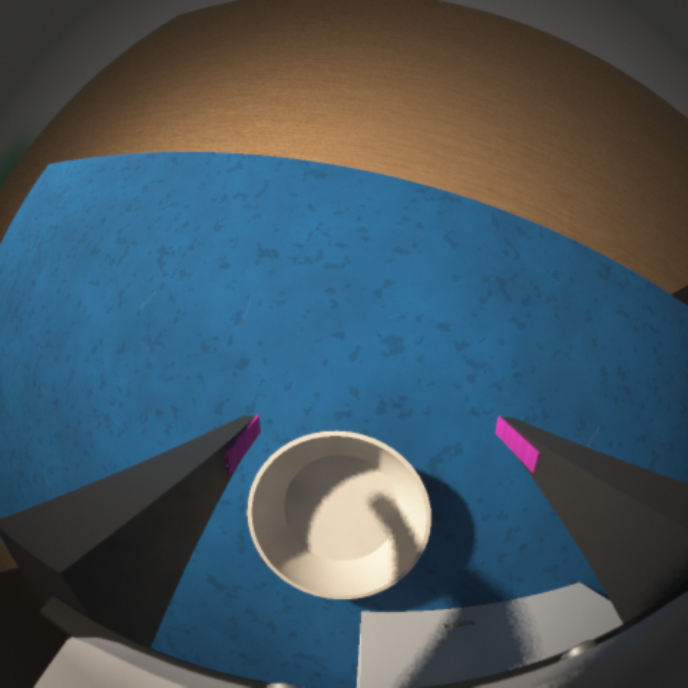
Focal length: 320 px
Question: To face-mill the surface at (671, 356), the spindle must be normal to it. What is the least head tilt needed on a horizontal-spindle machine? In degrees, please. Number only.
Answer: 90

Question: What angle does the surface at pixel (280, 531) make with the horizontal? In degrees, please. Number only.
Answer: 56

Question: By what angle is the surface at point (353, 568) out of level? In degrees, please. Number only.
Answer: 55

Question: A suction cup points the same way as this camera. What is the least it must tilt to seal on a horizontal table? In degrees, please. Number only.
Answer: 15

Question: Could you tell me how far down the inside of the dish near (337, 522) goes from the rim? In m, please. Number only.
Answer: 0.023

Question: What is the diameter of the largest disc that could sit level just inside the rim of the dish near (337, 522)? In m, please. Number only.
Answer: 0.091

